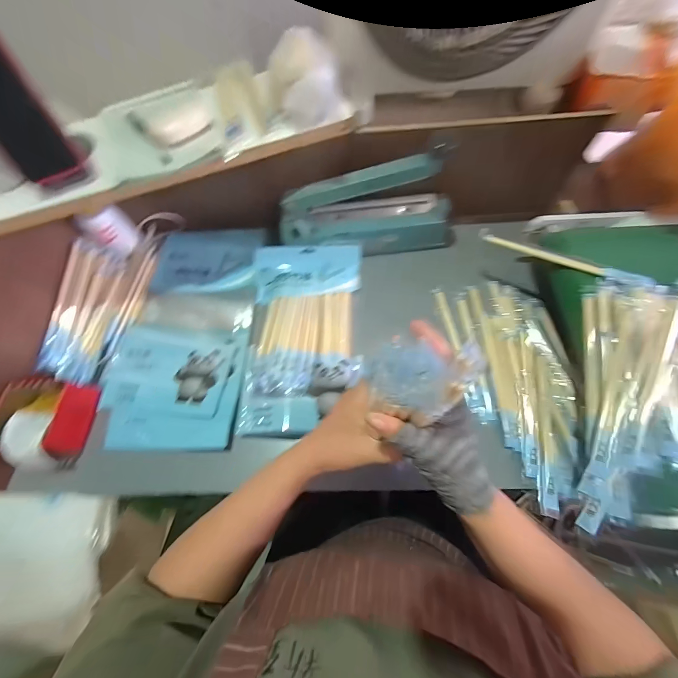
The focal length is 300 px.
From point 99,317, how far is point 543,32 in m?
0.806

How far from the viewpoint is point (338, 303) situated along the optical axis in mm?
510

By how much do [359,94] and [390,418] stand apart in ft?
1.802

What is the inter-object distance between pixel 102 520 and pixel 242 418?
44.7cm

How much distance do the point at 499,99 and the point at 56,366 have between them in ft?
2.782

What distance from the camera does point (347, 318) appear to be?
1.655 ft

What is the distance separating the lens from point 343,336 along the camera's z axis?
48.6 cm

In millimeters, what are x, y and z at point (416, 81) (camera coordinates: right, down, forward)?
(129, -426, 500)

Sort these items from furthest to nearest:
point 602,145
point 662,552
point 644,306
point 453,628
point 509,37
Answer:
point 662,552 > point 602,145 > point 509,37 > point 644,306 > point 453,628

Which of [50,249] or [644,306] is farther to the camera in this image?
[50,249]

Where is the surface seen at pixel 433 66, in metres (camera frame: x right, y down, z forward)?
(0.151, -0.434, 0.481)

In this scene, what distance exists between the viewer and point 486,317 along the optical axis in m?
0.495

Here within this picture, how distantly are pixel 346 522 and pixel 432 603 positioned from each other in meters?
0.348

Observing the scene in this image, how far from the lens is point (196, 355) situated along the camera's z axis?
50.3cm

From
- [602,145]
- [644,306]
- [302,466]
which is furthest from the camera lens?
[602,145]

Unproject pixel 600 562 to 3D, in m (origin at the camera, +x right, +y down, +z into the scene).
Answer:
(0.679, 0.580, 0.784)

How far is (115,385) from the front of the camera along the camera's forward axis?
0.484 metres

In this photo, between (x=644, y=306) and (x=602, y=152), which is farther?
(x=602, y=152)

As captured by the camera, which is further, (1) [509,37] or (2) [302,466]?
(1) [509,37]

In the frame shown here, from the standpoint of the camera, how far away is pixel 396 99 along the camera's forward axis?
1.752ft

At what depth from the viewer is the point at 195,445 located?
44.3 cm

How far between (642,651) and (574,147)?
2.040 feet

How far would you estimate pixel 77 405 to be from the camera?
43.8 cm
